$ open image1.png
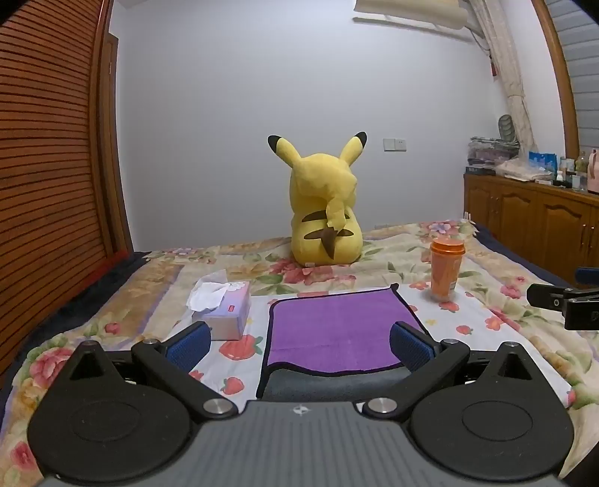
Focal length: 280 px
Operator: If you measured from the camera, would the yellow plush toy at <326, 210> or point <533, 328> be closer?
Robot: Point <533, 328> is closest.
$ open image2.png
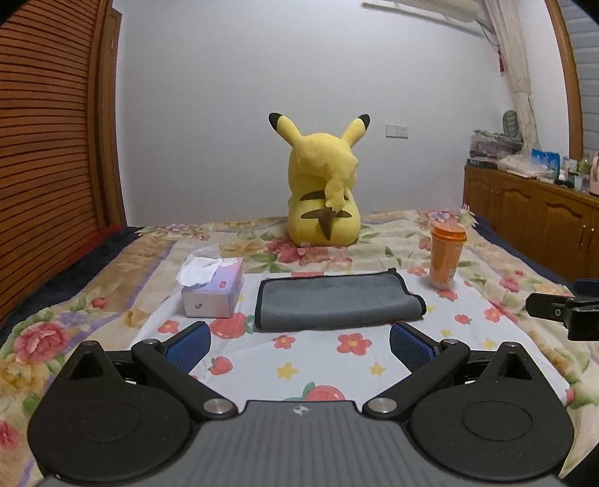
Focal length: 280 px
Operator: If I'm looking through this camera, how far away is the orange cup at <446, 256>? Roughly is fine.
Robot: The depth is 53 centimeters.
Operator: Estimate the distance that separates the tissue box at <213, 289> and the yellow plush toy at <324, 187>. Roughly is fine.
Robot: Close to 49 centimeters.
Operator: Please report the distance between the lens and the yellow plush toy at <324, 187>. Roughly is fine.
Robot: The camera is 82 centimeters from the yellow plush toy at <324, 187>.
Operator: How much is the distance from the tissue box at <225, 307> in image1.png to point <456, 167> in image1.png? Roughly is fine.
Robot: About 202 centimeters, straight-line.
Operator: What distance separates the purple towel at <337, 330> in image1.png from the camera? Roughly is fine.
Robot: Somewhere near 51 centimeters.
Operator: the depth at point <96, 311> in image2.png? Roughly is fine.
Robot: Looks like 47 centimeters.
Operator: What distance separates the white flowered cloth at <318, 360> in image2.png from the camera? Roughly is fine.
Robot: It's 38 centimeters away.
